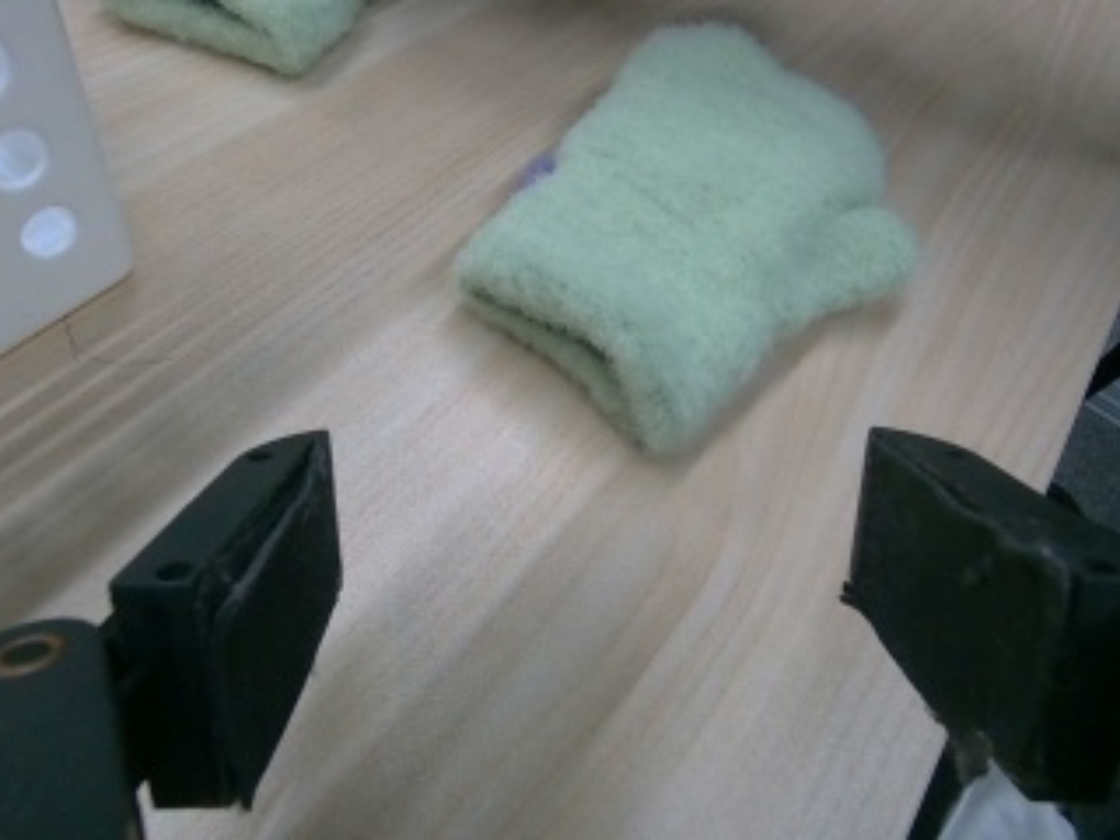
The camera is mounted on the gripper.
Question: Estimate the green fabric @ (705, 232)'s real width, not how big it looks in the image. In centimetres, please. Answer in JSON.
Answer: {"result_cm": 6.8}

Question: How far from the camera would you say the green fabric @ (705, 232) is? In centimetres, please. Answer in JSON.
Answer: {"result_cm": 16.0}

